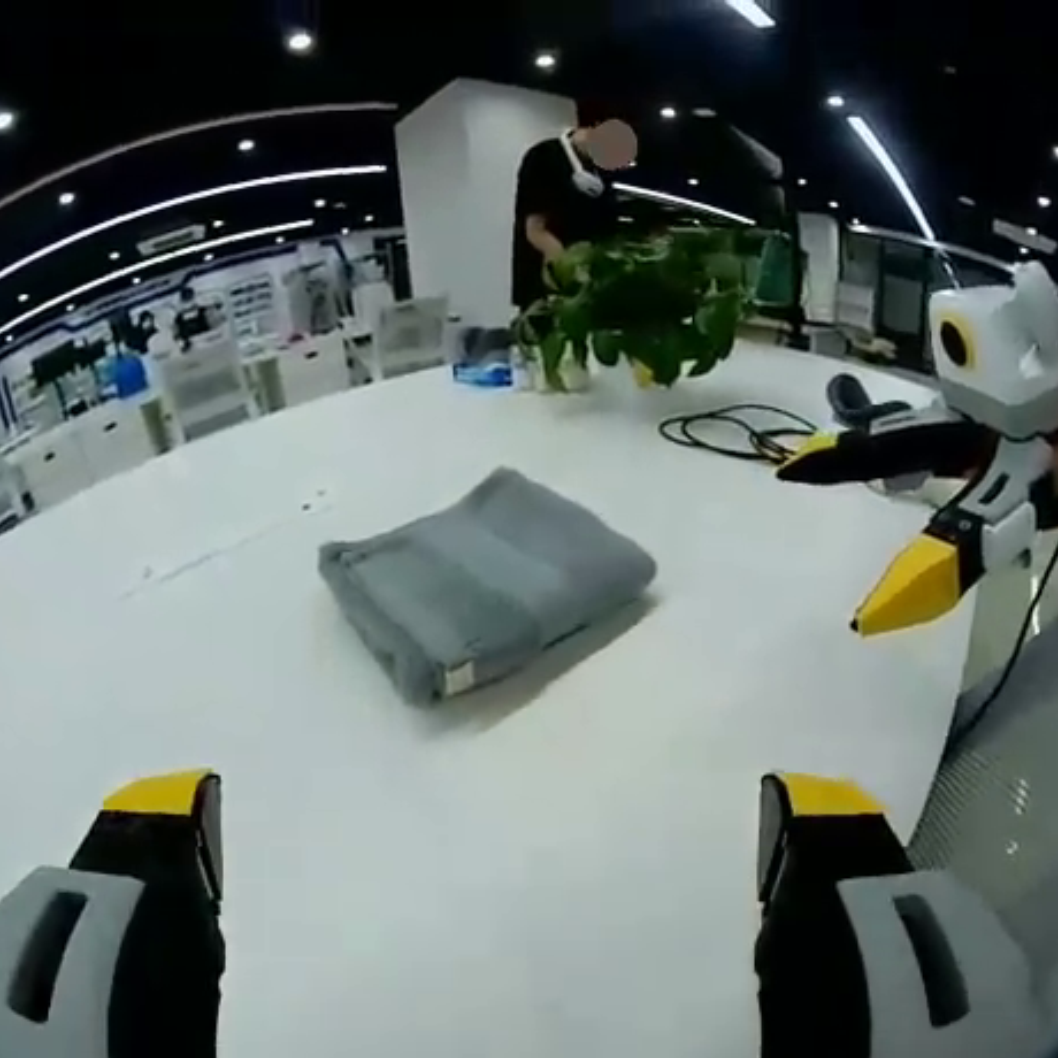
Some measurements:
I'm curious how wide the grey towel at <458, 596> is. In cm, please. roughly 18.6 cm
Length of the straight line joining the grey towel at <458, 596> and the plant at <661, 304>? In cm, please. roughly 56.3 cm
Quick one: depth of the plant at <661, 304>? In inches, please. roughly 24.3 in
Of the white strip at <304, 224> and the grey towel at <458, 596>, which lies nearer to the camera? the grey towel
